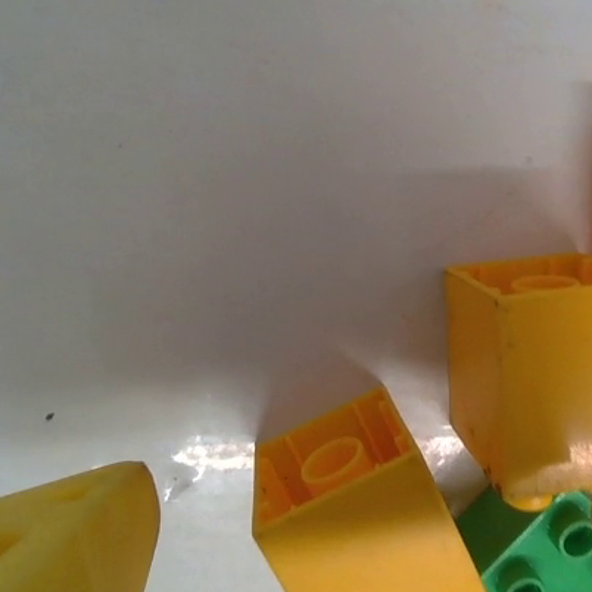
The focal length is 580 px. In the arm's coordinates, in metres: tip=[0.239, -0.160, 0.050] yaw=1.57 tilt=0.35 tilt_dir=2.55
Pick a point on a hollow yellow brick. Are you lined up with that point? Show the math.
Hollow yellow brick: at (355, 533)
Where the gripper would land: (368, 476)
Offset right in the picture ≈ -0.002 m
Offset up in the picture ≈ -0.010 m
Picture right, in the arm's axes = (cos(yaw), sin(yaw)) = (cos(1.57), sin(1.57)) = (0.001, 1.000)
Picture up, in the arm's axes = (-sin(yaw), cos(yaw)) = (-1.000, 0.001)
Move = offset right * picture right + offset up * picture up = -0.002 * (0.001, 1.000) + (-0.010) * (-1.000, 0.001) = (0.010, -0.002) m
Target = tip + move = (0.239, -0.160) + (0.010, -0.002) = (0.249, -0.162) m
Length of the move = sqrt(0.010^2 + (-0.002)^2) = 0.010 m
Lined up (within 0.02 m)? 0.010 < 0.02, so yes
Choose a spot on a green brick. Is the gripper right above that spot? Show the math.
Green brick: at (538, 564)
Where the gripper would land: (368, 476)
Offset right in the picture ≈ 0.039 m
Offset up in the picture ≈ -0.031 m
Picture right, in the arm's axes = (cos(yaw), sin(yaw)) = (cos(1.57), sin(1.57)) = (0.001, 1.000)
Picture up, in the arm's axes = (-sin(yaw), cos(yaw)) = (-1.000, 0.001)
Move = offset right * picture right + offset up * picture up = 0.039 * (0.001, 1.000) + (-0.031) * (-1.000, 0.001) = (0.031, 0.039) m
Target = tip + move = (0.239, -0.160) + (0.031, 0.039) = (0.270, -0.121) m
Length of the move = sqrt(0.031^2 + 0.039^2) = 0.050 m
Lined up (within 0.02 m)? 0.050 >= 0.02, so no
